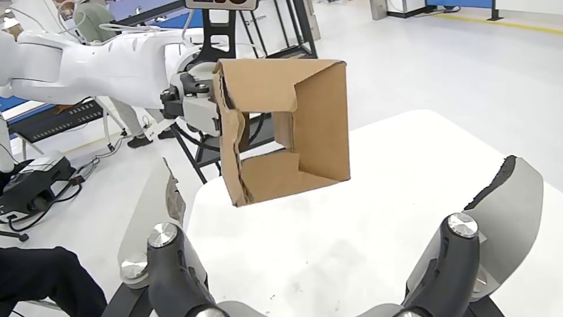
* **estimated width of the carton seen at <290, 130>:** 7.9 centimeters
